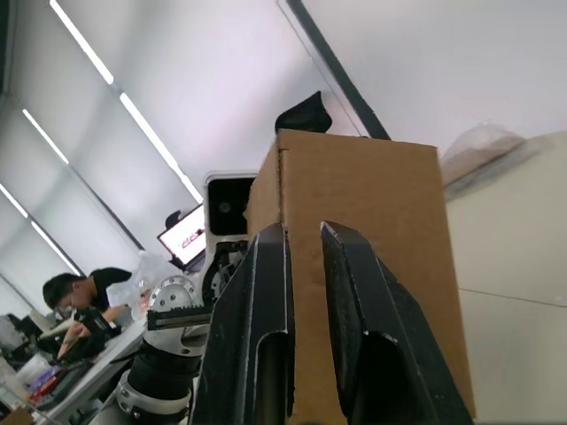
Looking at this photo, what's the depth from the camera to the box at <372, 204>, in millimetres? 118 mm.
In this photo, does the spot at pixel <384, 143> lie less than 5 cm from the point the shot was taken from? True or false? False.
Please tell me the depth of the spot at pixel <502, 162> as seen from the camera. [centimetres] 59.3 cm.
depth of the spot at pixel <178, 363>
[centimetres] 30.3 cm.
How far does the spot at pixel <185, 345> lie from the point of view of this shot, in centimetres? 30.1 cm.
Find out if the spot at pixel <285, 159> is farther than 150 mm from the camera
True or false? False.
